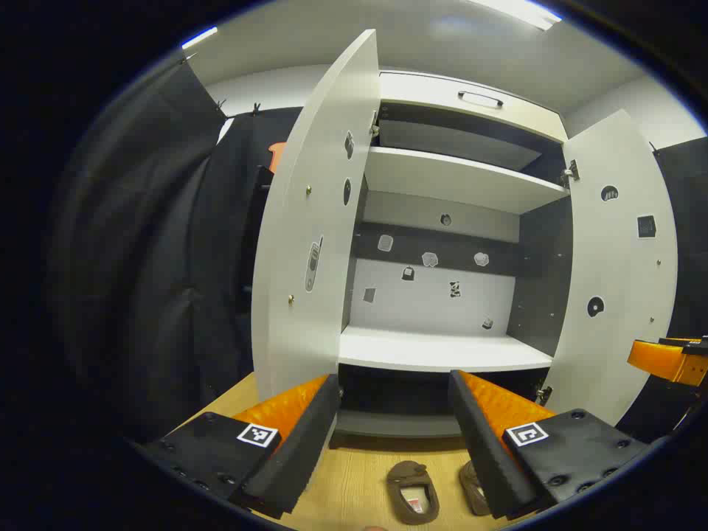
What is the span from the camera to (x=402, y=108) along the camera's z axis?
502 millimetres

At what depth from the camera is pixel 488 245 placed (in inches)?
27.67

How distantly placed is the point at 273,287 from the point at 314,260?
0.094 meters

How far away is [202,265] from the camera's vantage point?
0.921m

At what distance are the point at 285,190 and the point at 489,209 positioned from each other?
76.6 cm

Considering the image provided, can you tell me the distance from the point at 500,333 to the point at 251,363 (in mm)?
1132

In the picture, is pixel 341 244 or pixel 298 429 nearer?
pixel 298 429

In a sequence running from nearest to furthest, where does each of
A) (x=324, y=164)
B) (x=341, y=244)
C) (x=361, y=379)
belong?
(x=324, y=164) < (x=341, y=244) < (x=361, y=379)

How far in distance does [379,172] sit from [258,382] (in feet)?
2.036

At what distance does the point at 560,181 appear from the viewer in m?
0.425

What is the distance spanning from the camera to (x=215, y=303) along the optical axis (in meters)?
0.973

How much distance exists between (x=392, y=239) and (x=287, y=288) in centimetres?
59.1

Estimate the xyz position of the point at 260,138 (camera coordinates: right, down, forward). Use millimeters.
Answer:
(-533, -761, 1026)

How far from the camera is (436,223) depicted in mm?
729

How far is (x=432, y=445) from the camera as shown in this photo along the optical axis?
0.456 metres

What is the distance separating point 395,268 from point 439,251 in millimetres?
155

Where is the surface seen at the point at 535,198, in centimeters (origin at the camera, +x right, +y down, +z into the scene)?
(51.5, -22.9, 50.9)

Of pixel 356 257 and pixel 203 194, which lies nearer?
pixel 356 257

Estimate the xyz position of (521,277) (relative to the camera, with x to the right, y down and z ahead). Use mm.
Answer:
(540, 44, 629)

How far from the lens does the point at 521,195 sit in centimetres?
52.8

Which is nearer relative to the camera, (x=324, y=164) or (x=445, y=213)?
(x=324, y=164)

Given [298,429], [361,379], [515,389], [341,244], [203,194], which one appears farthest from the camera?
[203,194]

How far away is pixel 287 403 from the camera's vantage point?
0.106 metres
